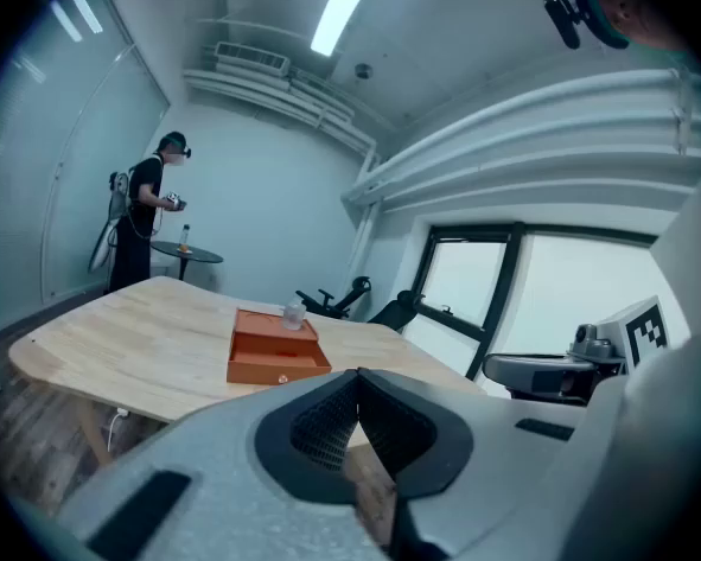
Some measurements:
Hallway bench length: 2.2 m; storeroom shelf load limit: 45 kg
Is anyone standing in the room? Yes, one person at the left.
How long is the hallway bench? 2.2 m
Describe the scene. A wide-angle view past a gripper's dark jaws shows a light wooden table with an orange box and a small clear object on it. A person in dark clothes stands at the left near a small round table, holding a device. White pipes run along the walls, and there are dark-framed windows on the right.
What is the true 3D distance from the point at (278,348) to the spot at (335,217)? Approx. 2.32 m
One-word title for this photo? Workspace
